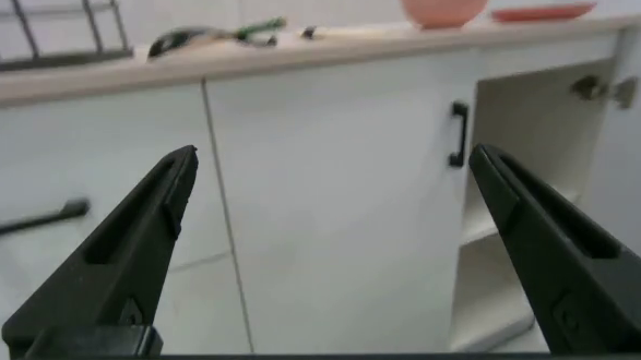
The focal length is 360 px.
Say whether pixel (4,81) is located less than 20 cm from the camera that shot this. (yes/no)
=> No.
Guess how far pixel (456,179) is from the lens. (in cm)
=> 58.9 cm.
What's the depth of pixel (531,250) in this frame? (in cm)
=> 9.9 cm.
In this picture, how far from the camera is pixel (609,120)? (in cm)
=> 72.8 cm.
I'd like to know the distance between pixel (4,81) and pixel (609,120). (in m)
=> 0.952 m.
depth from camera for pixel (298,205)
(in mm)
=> 472 mm.
